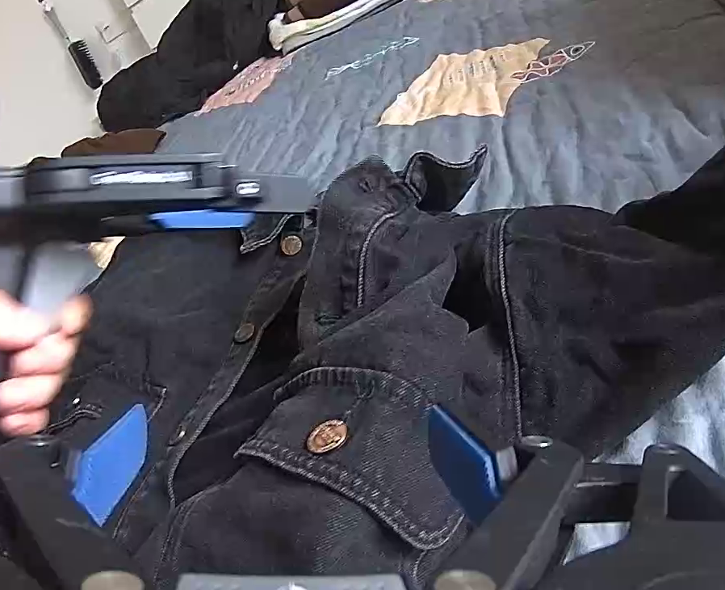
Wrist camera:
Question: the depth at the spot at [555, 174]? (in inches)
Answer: Around 17.2 in.

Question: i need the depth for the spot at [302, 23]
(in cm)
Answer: Around 118.8 cm.

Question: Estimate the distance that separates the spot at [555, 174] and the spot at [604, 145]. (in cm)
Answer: Around 4.7 cm.

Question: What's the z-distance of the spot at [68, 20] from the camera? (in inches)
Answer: Around 69.4 in.

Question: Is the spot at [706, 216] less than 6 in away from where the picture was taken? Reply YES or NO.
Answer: NO.

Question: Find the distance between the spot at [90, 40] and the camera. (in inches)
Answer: Around 71.1 in.

